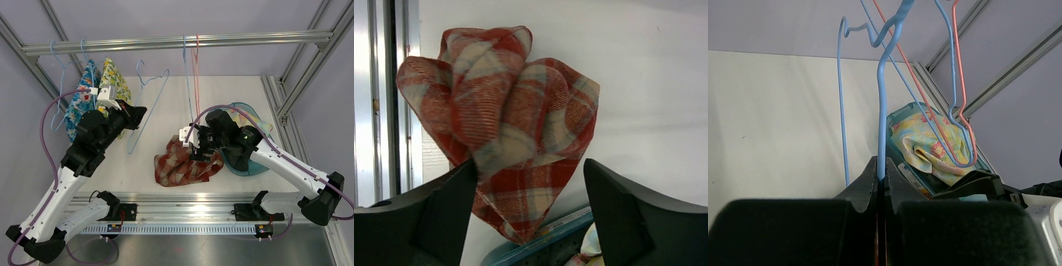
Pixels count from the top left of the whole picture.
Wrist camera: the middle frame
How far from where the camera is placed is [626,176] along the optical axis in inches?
16.57

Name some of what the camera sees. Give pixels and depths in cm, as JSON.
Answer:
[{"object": "plaid skirt", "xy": [514, 127], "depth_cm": 15.3}]

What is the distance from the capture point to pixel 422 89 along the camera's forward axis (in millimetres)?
156

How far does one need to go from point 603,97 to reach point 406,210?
0.384m

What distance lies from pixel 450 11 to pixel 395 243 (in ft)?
1.135

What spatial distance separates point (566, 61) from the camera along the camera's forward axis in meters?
0.374

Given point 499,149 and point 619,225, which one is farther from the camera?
point 499,149

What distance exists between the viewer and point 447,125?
0.152 metres

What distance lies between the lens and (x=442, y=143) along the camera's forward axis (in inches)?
6.20

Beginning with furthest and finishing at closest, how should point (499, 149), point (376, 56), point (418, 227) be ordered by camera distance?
1. point (376, 56)
2. point (499, 149)
3. point (418, 227)

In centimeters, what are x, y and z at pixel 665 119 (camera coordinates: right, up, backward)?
(27.3, 3.2, -44.2)

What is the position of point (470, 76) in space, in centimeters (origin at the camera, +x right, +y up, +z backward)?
(-4.4, 4.1, -15.2)

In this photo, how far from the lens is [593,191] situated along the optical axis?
0.128 meters

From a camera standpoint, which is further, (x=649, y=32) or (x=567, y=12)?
(x=649, y=32)

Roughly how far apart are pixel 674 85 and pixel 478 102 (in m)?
0.452

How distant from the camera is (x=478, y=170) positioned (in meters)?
0.143

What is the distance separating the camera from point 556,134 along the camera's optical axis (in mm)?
179

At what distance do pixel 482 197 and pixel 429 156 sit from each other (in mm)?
103
